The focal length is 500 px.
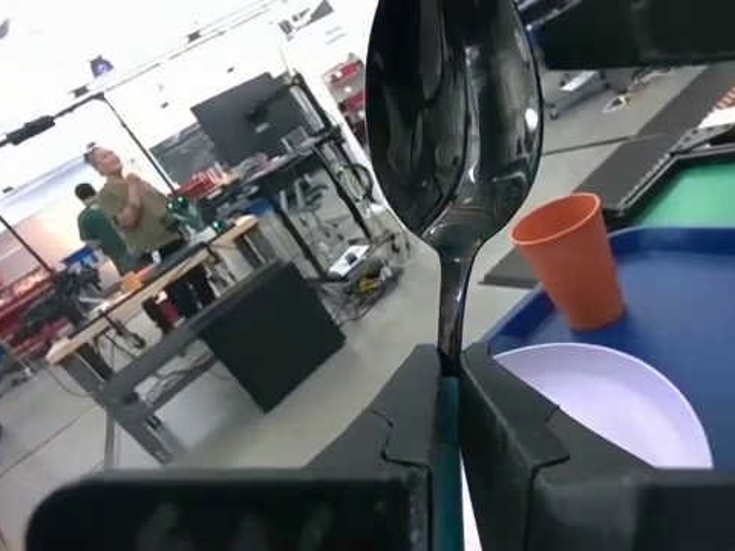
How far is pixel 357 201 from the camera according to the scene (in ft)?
11.601

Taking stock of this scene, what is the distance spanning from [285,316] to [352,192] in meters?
1.278

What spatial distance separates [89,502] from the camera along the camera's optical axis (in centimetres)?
3.7

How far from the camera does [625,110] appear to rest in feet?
10.771

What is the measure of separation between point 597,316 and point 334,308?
283.0 centimetres

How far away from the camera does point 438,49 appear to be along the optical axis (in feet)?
0.347

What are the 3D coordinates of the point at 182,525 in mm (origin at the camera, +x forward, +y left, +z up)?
(37, 13, -18)

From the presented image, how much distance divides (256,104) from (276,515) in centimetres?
338.9

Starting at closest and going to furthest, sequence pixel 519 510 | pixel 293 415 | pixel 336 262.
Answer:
pixel 519 510, pixel 293 415, pixel 336 262

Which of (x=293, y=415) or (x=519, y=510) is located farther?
(x=293, y=415)

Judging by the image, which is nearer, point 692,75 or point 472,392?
point 472,392

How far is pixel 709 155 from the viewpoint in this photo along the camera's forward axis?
573mm

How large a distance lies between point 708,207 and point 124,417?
2.952 metres

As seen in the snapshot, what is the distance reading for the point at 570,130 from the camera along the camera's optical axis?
3.593 metres

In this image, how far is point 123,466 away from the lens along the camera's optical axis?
2.949 metres

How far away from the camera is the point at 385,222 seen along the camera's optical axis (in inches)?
141.79

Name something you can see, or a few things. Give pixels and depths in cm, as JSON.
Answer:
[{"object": "spoon", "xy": [452, 123], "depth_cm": 10.8}]

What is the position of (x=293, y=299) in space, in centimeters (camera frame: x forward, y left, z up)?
(260.5, 37.8, -12.4)
